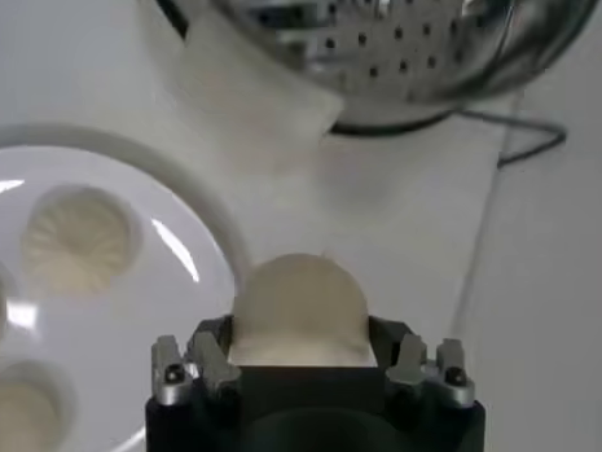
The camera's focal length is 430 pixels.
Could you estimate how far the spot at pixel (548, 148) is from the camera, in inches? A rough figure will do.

Approx. 22 inches

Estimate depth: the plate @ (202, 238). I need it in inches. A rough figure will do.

Approx. 15 inches

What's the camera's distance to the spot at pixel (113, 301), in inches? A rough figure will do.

Approx. 15 inches

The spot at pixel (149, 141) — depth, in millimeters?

Approx. 390 millimeters

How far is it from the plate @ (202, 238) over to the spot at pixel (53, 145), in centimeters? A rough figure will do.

Approx. 15 centimeters

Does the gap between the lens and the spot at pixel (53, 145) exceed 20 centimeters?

Yes

